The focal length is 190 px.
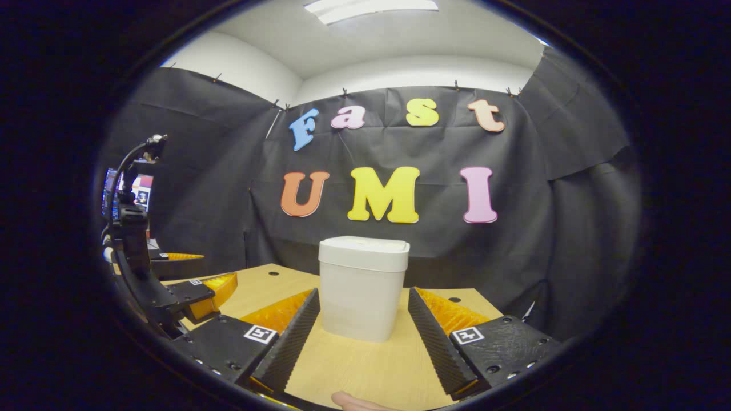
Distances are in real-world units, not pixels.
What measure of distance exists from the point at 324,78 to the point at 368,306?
2.189 metres

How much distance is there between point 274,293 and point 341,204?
596 millimetres

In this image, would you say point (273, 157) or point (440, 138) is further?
point (273, 157)

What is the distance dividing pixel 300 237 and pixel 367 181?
1.633ft

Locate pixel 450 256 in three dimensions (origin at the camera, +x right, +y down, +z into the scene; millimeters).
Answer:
(373, 227, 748)

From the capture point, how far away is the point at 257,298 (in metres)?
0.505

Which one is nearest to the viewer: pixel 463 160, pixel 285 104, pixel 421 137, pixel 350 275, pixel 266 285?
pixel 350 275

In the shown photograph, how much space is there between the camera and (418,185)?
0.846 m

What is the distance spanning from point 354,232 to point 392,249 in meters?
0.565

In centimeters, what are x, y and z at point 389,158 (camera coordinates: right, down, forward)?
(11.2, -31.3, 90.9)

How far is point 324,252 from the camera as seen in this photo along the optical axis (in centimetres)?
37.2

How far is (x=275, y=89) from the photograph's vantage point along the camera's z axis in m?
1.251

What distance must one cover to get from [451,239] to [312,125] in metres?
1.164

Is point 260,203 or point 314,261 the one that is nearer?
point 314,261

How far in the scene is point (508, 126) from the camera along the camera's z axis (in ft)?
2.151

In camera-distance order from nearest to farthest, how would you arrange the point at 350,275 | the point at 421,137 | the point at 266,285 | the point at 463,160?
the point at 350,275 → the point at 266,285 → the point at 463,160 → the point at 421,137

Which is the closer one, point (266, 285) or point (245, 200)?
point (266, 285)

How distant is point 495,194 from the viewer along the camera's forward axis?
688mm

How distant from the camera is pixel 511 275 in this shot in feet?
2.019

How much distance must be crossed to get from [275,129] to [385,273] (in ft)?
4.505

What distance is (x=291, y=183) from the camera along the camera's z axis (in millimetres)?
1032

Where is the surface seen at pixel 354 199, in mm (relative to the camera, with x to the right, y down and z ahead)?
(-71, -73, 931)

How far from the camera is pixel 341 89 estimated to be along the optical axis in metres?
1.172
